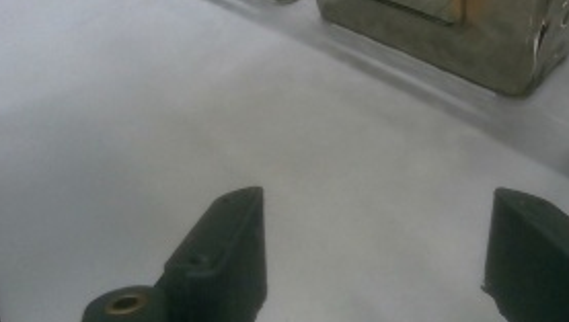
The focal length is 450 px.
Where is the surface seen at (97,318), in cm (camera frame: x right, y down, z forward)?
(-2.6, 2.2, 6.5)

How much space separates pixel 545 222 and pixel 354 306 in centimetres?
10.6

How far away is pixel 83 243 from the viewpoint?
23.4cm

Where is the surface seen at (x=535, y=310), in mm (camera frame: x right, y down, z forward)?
(46, 28, 76)

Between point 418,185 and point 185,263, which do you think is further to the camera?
point 418,185

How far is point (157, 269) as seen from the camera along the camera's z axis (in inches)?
8.22

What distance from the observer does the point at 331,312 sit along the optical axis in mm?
171

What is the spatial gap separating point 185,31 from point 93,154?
11.6 centimetres

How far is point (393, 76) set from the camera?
0.807ft

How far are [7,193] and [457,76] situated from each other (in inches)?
10.35

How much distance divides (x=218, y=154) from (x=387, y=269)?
0.114 m

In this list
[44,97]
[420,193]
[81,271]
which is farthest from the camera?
[44,97]

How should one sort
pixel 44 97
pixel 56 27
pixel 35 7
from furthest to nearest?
pixel 35 7 > pixel 56 27 > pixel 44 97

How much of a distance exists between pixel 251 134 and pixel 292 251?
80 millimetres

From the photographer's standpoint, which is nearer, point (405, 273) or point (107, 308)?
point (107, 308)

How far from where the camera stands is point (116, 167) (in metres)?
0.264

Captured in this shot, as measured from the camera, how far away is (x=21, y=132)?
0.313m

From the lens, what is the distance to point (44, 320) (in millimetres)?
210

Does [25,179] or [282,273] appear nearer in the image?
[282,273]

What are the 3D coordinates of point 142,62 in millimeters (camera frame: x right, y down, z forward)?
(-97, -68, 328)

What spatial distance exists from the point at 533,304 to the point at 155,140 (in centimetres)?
23.0

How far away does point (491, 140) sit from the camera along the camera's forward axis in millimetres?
200

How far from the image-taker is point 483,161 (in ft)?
0.637
